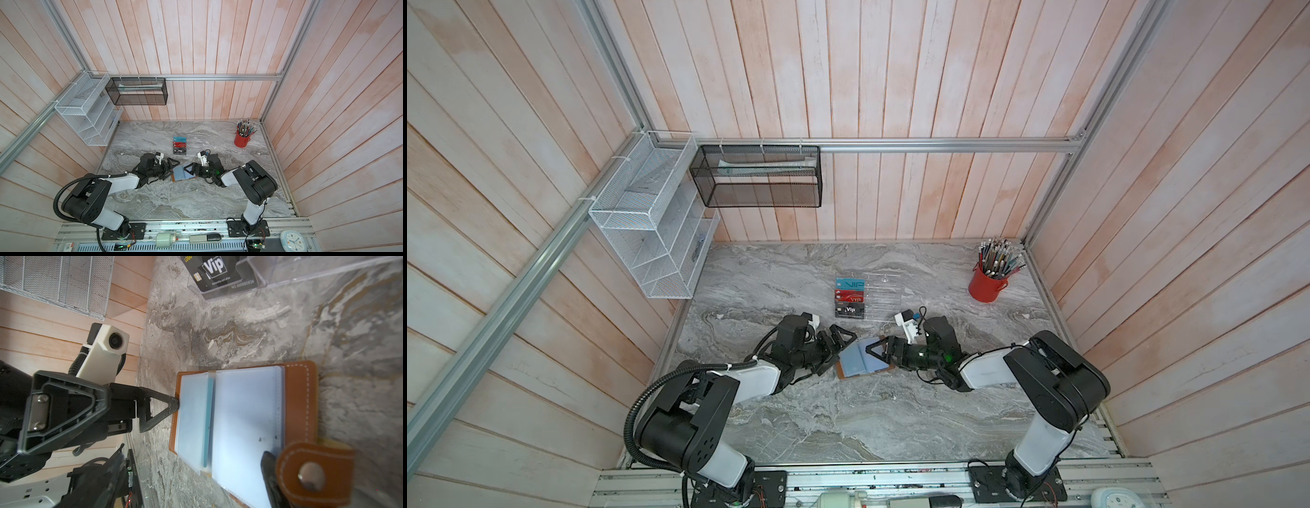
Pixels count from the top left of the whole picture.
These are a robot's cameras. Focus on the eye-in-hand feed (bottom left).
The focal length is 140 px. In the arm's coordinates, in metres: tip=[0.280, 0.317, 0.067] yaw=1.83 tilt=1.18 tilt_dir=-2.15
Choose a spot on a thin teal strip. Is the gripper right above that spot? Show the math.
Thin teal strip: at (208, 419)
Going straight down, the gripper lands at: (234, 453)
Offset right in the image ≈ -0.026 m
Offset up in the image ≈ 0.026 m
Image right, in the arm's axes = (cos(yaw), sin(yaw)) = (cos(1.83), sin(1.83)) = (-0.256, 0.967)
Image up, in the arm's axes = (-sin(yaw), cos(yaw)) = (-0.967, -0.256)
Move = offset right × image right + offset up × image up = -0.026 × (-0.256, 0.967) + 0.026 × (-0.967, -0.256) = (-0.018, -0.032) m
Target = tip + move = (0.280, 0.317) + (-0.018, -0.032) = (0.262, 0.285) m
Distance to move = √((-0.018)² + (-0.032)²) = 0.037 m
Lined up (within 0.02 m)? 0.037 ≥ 0.02, so no
